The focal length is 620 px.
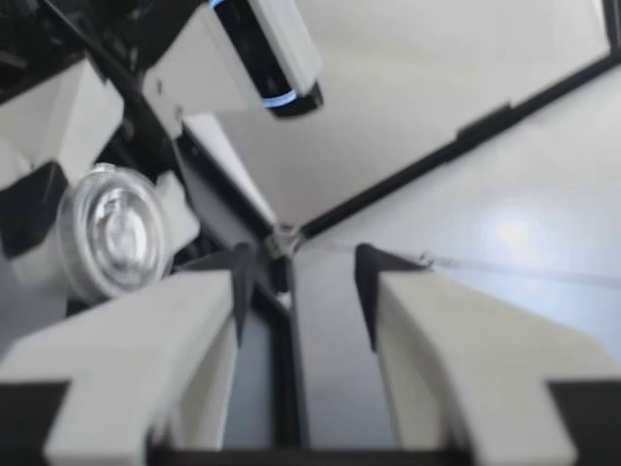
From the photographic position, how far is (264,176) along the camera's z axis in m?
0.823

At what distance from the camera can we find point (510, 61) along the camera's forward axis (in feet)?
2.528

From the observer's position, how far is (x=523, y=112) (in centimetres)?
77.7

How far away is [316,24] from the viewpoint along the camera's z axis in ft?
2.455

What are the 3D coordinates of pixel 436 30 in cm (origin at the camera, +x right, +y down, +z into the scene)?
(15.7, -25.9, 75.6)

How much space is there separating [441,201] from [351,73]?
0.196 metres

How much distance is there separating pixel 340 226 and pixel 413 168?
0.121 metres

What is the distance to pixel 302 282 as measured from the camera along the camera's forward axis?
0.795 m

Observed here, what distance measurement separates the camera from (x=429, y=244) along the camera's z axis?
0.761m

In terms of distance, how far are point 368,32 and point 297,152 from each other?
17.4cm

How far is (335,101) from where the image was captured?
2.579 ft

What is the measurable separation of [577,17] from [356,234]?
1.240ft

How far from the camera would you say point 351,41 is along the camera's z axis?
758mm

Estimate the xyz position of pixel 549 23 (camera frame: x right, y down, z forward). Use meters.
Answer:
(0.296, -0.267, 0.755)

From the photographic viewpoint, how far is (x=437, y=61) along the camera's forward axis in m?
0.770

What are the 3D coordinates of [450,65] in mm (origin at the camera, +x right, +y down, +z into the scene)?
(179, -221, 772)

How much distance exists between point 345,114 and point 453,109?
0.138 m

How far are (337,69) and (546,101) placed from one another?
265 millimetres
